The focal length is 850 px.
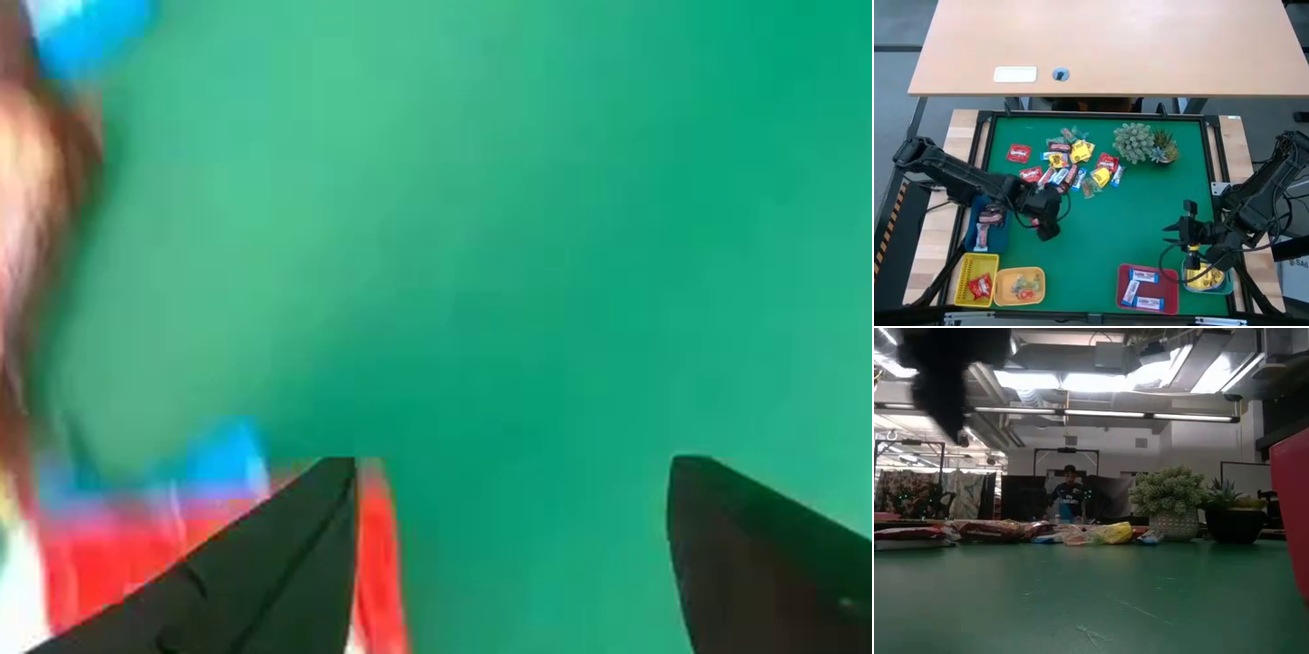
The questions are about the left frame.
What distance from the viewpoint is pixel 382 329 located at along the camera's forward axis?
8.77 inches

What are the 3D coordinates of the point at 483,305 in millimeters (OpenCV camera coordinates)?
(13, -5, 227)

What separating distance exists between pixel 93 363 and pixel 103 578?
5.4 cm

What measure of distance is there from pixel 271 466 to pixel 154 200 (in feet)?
0.24

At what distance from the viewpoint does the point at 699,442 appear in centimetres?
23.4

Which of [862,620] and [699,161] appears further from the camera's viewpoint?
[699,161]

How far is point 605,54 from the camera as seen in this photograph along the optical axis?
23.5 centimetres

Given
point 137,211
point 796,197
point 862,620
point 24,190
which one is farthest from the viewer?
point 796,197

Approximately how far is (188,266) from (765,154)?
0.16m

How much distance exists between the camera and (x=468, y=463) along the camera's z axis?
0.736 feet

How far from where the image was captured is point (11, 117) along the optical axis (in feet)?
0.63

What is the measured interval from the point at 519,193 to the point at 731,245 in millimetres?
61

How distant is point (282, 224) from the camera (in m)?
0.22

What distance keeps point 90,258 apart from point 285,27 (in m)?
0.08

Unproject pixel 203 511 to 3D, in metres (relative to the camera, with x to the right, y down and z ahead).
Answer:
(-0.057, 0.045, 0.204)

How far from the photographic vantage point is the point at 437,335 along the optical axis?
0.737 ft

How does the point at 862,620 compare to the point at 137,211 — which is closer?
the point at 862,620

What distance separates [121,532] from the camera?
0.20 m

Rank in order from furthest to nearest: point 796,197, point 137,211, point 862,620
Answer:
1. point 796,197
2. point 137,211
3. point 862,620

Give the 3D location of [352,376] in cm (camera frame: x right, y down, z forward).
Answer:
(-2.2, 1.3, 22.1)

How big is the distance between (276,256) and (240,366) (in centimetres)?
3.0

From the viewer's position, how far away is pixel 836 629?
6.8 centimetres

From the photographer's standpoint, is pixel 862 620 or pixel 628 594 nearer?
pixel 862 620
